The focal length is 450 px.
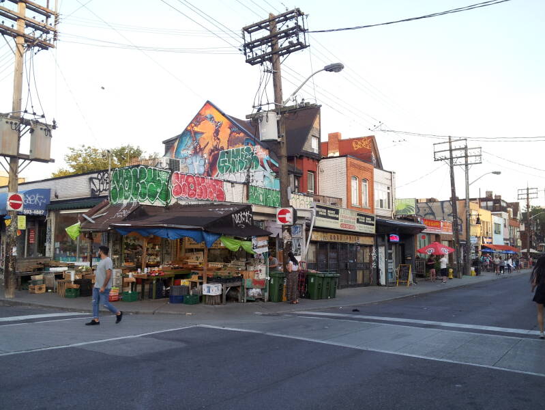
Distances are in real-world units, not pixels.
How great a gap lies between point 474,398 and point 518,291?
19.7 meters

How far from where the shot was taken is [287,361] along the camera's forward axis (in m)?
7.16

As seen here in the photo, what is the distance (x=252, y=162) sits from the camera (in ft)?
83.9

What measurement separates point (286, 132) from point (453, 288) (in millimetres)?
14002

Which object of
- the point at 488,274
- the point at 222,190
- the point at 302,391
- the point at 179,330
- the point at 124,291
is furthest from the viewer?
the point at 488,274

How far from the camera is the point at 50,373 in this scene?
6237 mm

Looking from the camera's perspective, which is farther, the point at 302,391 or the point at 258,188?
the point at 258,188

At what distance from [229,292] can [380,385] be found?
10747mm

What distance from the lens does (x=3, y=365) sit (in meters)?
6.57

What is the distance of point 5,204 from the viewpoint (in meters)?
19.6

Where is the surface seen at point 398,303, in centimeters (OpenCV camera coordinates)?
(488, 381, 1759)

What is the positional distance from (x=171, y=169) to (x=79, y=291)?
17.9ft

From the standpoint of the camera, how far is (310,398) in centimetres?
538

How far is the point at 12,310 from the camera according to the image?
13.2 meters

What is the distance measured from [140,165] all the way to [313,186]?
14.0 m

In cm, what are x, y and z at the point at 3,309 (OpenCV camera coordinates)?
(-788, 307, 1333)

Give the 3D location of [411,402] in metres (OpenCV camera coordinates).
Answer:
(1.61, 2.28, 5.26)

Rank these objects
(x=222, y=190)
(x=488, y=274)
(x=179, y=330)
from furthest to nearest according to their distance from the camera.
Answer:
(x=488, y=274) > (x=222, y=190) > (x=179, y=330)

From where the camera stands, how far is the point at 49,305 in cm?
1404

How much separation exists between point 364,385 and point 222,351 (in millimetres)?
2888

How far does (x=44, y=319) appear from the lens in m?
11.5

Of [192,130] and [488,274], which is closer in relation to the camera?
[192,130]

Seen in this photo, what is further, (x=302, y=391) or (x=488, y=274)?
(x=488, y=274)
